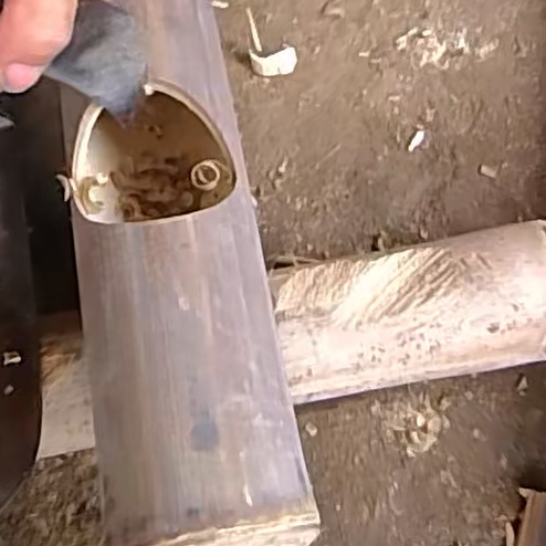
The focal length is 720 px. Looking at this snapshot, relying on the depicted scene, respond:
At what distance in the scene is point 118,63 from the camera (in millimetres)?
302

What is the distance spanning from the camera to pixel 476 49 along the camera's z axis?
0.46m

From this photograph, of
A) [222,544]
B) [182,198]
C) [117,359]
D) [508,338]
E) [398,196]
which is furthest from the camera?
[398,196]

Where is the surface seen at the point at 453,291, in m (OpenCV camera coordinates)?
(0.086, 0.009, 0.339)

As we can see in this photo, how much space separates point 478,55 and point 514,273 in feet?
0.61

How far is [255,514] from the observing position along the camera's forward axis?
0.782 ft

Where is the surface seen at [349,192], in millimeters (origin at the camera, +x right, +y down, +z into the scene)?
(46, -47, 428)

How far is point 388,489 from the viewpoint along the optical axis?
1.169 feet

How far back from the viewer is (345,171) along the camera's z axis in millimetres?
433

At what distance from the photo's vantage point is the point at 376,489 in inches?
14.00

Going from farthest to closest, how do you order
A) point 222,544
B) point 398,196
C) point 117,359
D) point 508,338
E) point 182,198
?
point 398,196
point 182,198
point 508,338
point 117,359
point 222,544

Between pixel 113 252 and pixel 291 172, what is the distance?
170 millimetres

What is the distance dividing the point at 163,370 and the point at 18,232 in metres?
0.14

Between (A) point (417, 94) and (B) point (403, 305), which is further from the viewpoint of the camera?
(A) point (417, 94)

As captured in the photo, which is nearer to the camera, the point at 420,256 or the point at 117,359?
the point at 117,359

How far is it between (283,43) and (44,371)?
262mm

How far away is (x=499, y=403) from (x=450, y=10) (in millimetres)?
260

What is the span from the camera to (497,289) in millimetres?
337

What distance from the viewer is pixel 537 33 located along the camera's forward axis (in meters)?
0.47

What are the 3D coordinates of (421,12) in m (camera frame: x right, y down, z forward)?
(0.097, -0.169, 0.477)

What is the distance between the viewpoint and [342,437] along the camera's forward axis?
0.36 meters

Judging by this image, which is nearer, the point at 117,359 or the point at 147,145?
the point at 117,359

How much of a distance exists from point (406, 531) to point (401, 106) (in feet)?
0.83
